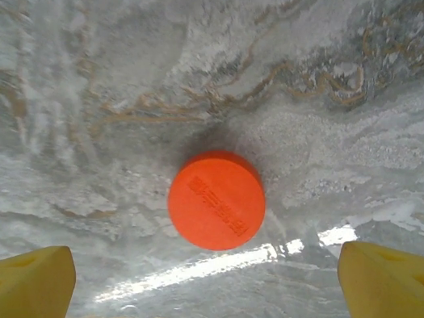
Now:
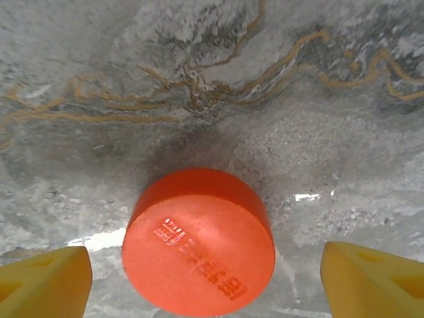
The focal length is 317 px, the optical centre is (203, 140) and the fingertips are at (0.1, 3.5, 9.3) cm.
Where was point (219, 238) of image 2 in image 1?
[229, 190]
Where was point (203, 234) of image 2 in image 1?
[219, 187]
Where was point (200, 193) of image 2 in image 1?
[217, 159]
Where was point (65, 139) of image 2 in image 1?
[133, 133]
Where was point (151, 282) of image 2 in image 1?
[185, 223]
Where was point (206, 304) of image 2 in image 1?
[221, 239]
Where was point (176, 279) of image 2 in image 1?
[201, 220]
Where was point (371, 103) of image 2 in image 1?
[323, 106]
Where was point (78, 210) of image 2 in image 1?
[138, 182]
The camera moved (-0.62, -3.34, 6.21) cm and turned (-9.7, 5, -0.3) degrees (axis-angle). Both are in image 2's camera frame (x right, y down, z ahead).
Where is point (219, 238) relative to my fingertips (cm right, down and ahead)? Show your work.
Same point in image 1: (229, 190)
Lens distortion: small
Corrected for the turn = (229, 190) rotated by (9.7, -5, 0.3) degrees = (201, 136)
Parallax in y = 136 - 238 = -102 px
Pixels from centre = 136 - 140 = -4 px
Depth = (focal length * move down - pixels from centre * move ahead) / parallax = (317 * (-3.34) - (-4) * 6.21) / (-102) = (-1058.78 - (-24.84)) / (-102) = -1033.94 / (-102) = 10.1 cm
Right of the camera = (x - centre x) * depth / focal length = (219 - 203) * 10.1 / 317 = 0.5 cm
Down from the camera = (y - centre y) * depth / focal length = (238 - 140) * 10.1 / 317 = 3.1 cm
Offset = (right, down, depth) - fingertips = (0.5, 3.1, 10.1) - (0.1, 3.5, 9.3) = (0.4, -0.4, 0.8) cm
Between the fingers? maybe
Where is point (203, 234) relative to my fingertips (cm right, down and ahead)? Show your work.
Same point in image 1: (219, 187)
Lens distortion: small
Corrected for the turn = (219, 187) rotated by (9.7, -5, 0.3) degrees = (191, 133)
Parallax in y = 133 - 234 = -101 px
Pixels from centre = 133 - 140 = -7 px
Depth = (focal length * move down - pixels from centre * move ahead) / parallax = (317 * (-3.34) - (-7) * 6.21) / (-101) = (-1058.78 - (-43.47)) / (-101) = -1015.31 / (-101) = 10.1 cm
Right of the camera = (x - centre x) * depth / focal length = (203 - 203) * 10.1 / 317 = 0.0 cm
Down from the camera = (y - centre y) * depth / focal length = (234 - 140) * 10.1 / 317 = 3.0 cm
Offset = (right, down, depth) - fingertips = (0.0, 3.0, 10.1) - (0.1, 3.5, 9.3) = (-0.1, -0.5, 0.8) cm
Between the fingers? maybe
